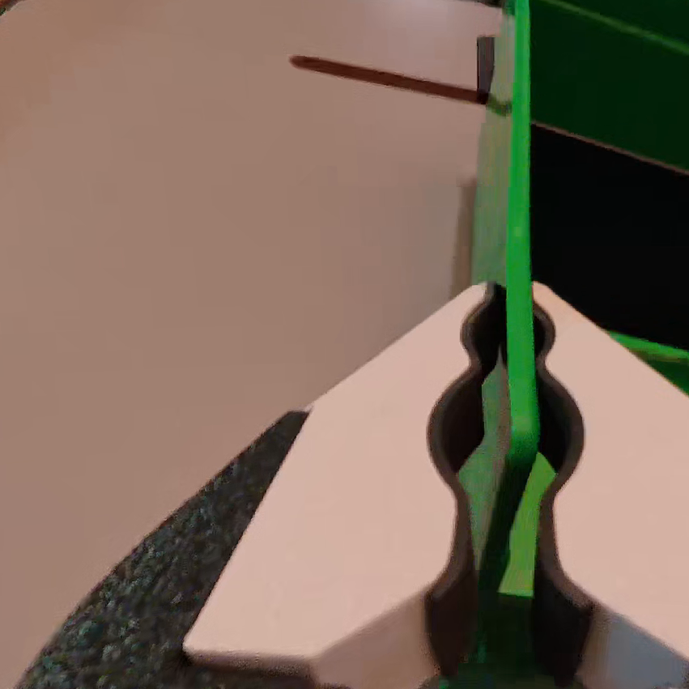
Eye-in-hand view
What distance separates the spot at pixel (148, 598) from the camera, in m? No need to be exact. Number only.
0.08

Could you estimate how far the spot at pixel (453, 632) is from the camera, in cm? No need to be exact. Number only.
7

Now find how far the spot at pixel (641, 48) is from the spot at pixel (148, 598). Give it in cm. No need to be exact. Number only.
33

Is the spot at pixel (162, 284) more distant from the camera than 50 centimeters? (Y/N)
N

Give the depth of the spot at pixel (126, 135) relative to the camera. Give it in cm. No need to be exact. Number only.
35

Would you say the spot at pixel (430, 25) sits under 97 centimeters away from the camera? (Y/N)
Y

